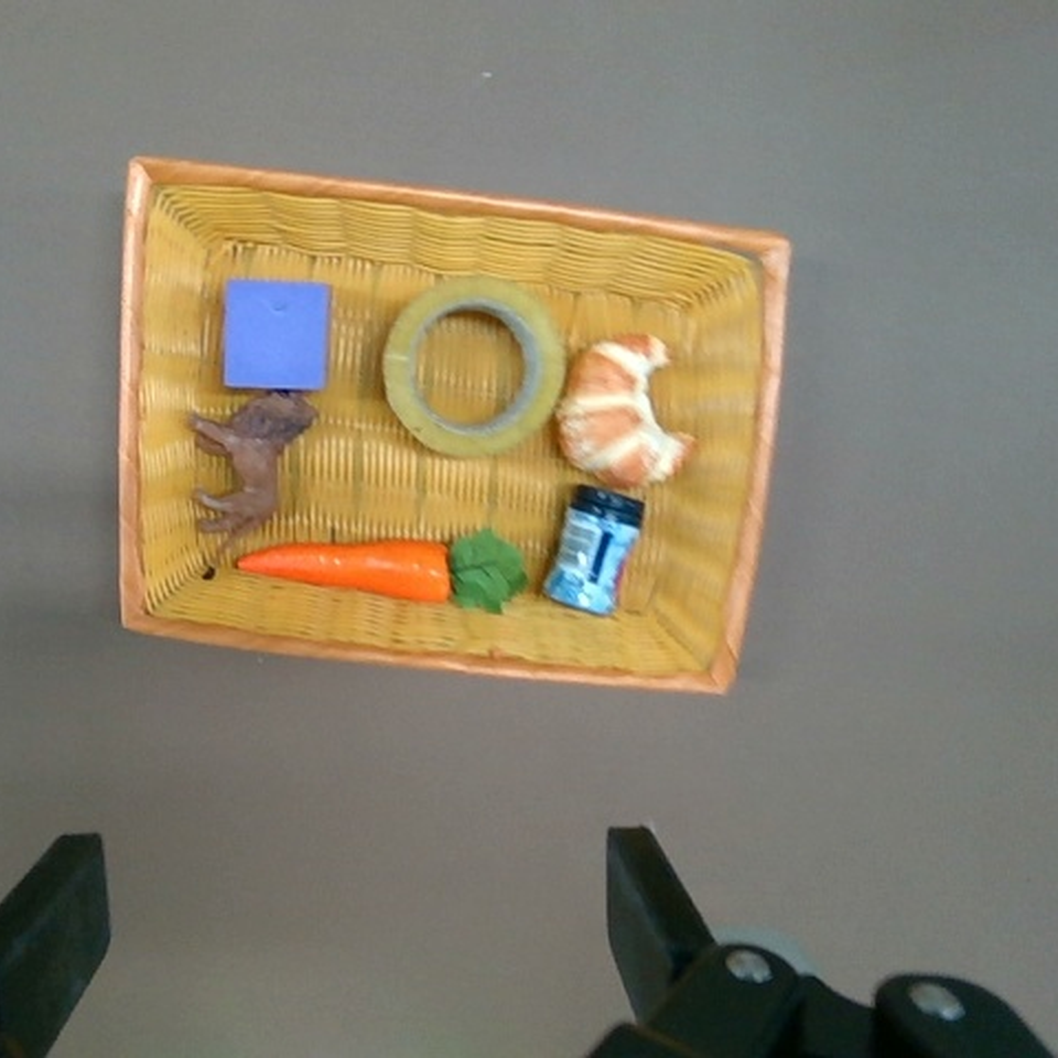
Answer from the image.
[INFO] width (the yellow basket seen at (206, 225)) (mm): 394
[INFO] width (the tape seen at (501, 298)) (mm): 113
